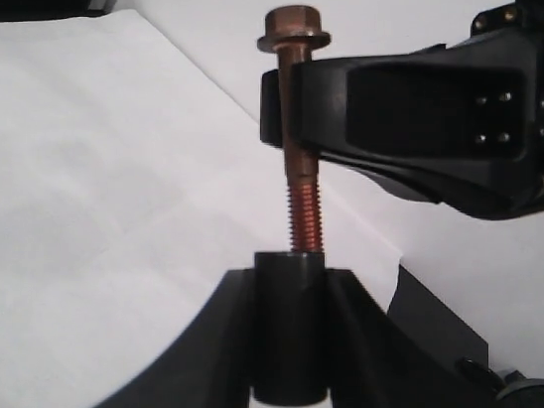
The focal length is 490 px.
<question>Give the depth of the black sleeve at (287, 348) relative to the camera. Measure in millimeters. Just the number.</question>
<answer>105</answer>
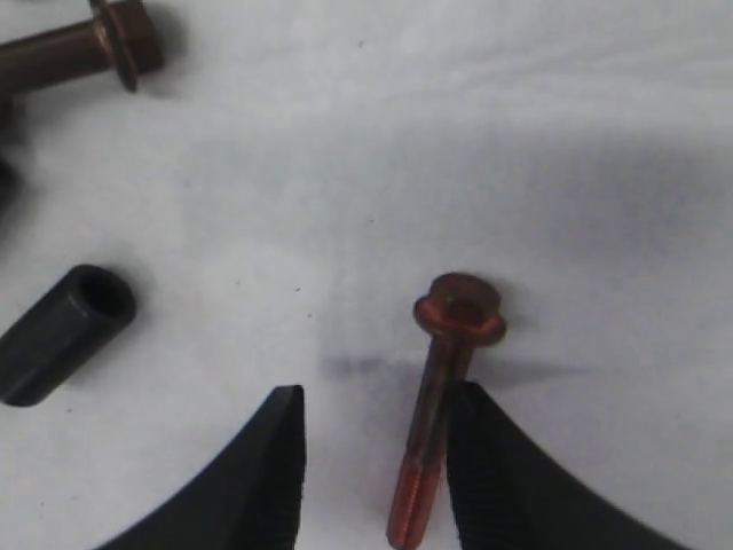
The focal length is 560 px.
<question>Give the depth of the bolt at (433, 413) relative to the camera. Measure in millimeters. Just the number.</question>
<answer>135</answer>
